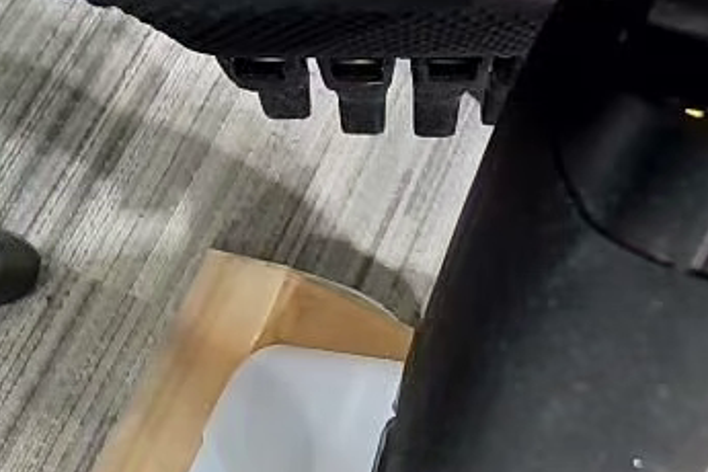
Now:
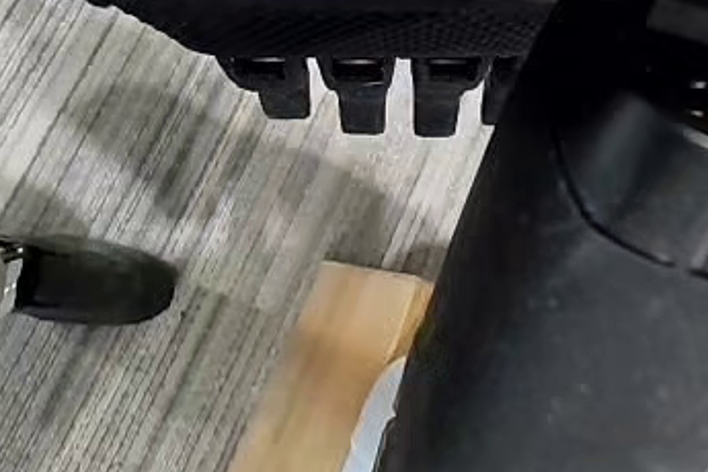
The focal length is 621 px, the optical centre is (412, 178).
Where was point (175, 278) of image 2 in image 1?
[41, 260]
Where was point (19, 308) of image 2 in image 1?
out of view
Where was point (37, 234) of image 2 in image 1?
out of view
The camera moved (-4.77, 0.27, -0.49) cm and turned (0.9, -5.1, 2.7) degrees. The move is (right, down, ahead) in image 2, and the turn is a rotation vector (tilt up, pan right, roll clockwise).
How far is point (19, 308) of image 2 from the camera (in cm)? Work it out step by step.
In image 1: out of view, so can't triangulate
Depth ≈ 47.5 cm
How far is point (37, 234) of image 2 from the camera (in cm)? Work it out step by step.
In image 1: out of view, so can't triangulate
Depth ≈ 50.4 cm
